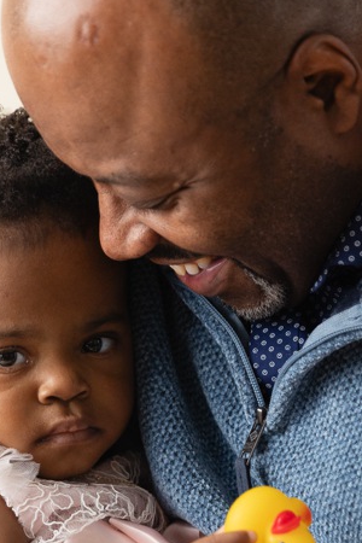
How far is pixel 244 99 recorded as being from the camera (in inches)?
47.9

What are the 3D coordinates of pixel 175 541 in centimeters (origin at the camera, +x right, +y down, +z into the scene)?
(-1, 28, 139)

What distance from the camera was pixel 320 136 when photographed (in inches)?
50.5

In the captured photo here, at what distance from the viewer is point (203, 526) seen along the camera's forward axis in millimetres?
1361

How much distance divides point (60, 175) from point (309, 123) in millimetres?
259

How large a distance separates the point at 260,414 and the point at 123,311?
18cm

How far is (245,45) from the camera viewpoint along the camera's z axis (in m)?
1.20

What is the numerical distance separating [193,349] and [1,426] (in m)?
0.24

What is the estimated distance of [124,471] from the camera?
56.1 inches

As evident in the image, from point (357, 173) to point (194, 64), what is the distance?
223 mm

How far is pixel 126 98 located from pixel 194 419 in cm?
40

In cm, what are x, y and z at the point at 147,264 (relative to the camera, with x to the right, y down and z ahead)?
(-4, -1, 147)

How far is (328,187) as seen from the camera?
1.30 metres

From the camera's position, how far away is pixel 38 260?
1.33 meters

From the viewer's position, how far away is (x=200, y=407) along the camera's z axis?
145 cm

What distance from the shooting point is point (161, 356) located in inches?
56.3

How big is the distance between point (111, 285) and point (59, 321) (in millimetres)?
86

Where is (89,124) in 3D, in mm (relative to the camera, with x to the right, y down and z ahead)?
(-80, -127, 1205)
